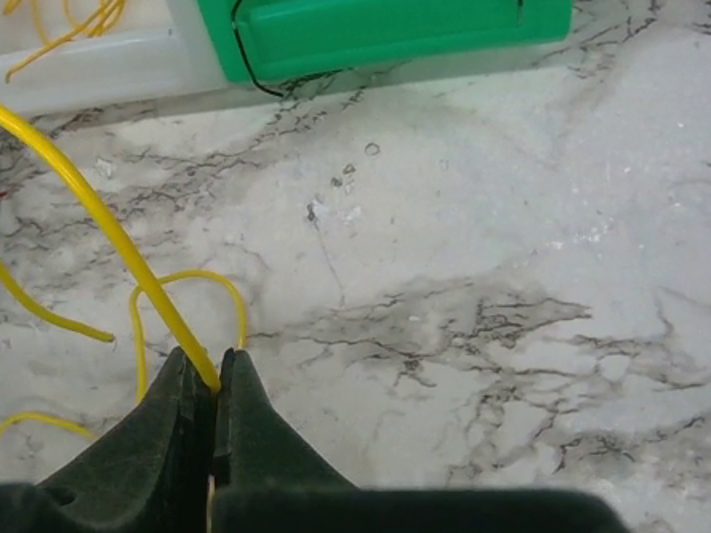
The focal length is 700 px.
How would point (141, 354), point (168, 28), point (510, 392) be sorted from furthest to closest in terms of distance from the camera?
point (141, 354), point (510, 392), point (168, 28)

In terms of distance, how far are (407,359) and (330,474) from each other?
0.657 ft

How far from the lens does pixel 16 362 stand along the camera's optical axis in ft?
1.026

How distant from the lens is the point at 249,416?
10.1 cm

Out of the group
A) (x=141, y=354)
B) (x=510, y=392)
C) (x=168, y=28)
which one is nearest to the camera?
(x=168, y=28)

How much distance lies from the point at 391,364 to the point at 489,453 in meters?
0.049

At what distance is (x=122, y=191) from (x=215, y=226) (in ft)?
0.158

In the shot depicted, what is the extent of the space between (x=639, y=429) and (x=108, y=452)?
227mm

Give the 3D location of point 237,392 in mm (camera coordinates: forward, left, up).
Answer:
(111, 19, -21)

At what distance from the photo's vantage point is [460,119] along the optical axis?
0.908 ft

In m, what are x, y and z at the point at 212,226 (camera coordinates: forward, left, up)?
(0.295, 0.062, 0.017)

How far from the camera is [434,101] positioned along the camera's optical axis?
278mm

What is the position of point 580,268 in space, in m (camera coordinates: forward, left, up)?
(0.270, -0.080, -0.001)

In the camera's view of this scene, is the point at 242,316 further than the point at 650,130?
Yes

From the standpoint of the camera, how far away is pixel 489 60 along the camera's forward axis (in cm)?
27.5

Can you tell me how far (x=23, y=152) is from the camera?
1.024 feet

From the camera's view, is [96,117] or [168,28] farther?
[96,117]

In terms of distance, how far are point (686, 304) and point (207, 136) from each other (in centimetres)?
19.4

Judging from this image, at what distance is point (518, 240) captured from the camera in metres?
0.274

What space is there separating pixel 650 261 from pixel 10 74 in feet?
0.823

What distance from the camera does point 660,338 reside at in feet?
0.871

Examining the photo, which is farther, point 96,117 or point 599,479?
point 96,117

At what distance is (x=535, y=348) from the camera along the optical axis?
27.2cm
